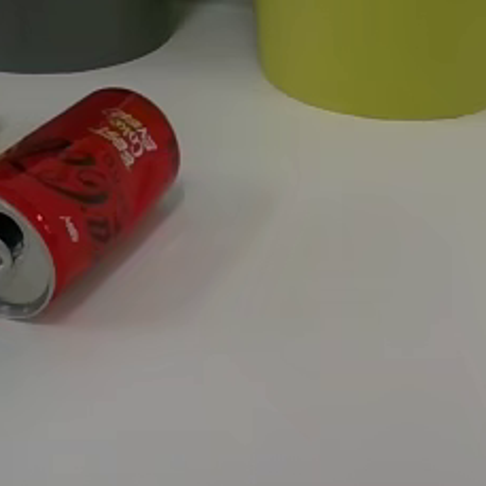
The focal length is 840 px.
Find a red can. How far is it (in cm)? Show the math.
Position in the image: (26, 226)
Edges: (13, 147), (105, 252)
Apparent size = √((105 - 13)² + (252 - 147)²) = 140 px
True size ≈ 5.0 cm
Depth = focal length · true size / apparent size = 840 · 5.0 / 140 = 30.0 cm
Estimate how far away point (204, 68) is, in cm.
51.6
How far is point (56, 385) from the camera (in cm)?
28.0
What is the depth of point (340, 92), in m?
0.461
